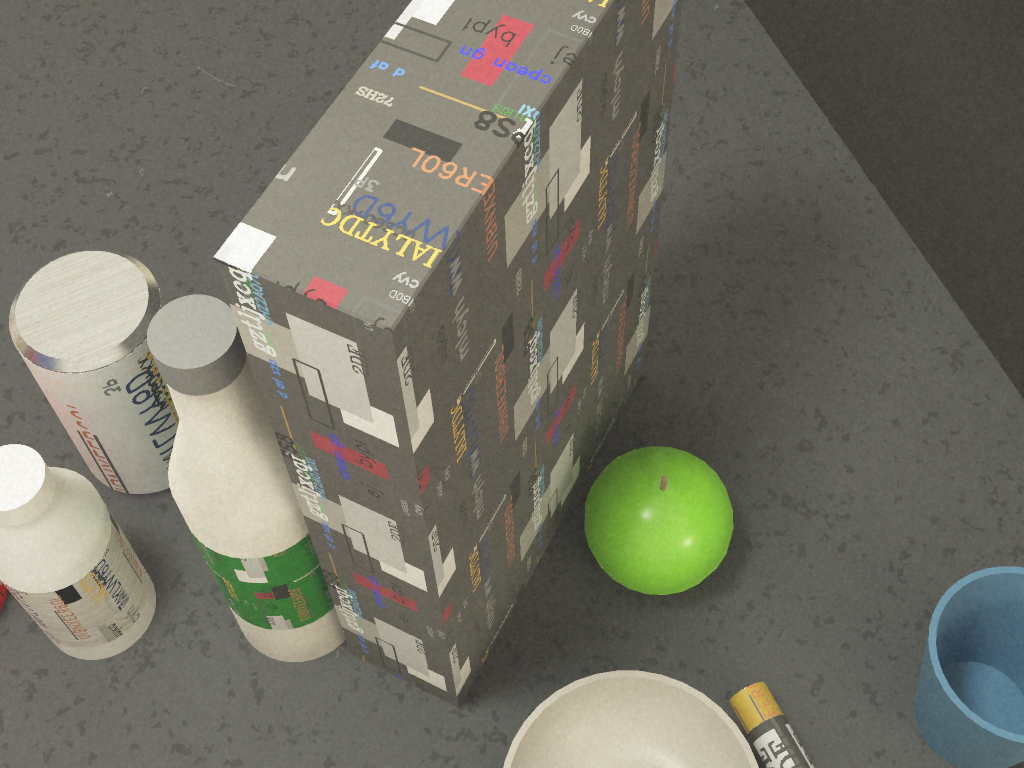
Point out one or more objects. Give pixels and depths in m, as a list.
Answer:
- can (100, 363): 0.587 m
- battery (768, 728): 0.599 m

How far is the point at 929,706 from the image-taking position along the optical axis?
58.0 cm

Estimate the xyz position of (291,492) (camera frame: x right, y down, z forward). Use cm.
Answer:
(-8.4, 4.1, 52.2)

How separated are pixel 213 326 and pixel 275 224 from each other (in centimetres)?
8.6

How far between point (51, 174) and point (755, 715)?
501 millimetres

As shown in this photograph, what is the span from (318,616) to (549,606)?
0.369ft

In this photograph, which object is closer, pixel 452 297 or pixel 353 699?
pixel 452 297

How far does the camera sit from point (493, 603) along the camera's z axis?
60.7 centimetres

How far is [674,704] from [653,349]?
0.659ft

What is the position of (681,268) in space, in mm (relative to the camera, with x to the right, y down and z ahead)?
(93, -63, 753)

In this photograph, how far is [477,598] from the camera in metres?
0.57

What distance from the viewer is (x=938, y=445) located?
691mm

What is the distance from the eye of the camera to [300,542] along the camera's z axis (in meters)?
0.55

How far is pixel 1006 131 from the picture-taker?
81.6 cm

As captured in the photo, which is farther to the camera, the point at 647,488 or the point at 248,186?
the point at 248,186

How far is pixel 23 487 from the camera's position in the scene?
1.777 feet

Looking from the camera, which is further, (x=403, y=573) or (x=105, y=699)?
(x=105, y=699)

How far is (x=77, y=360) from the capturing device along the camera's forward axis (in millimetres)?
586
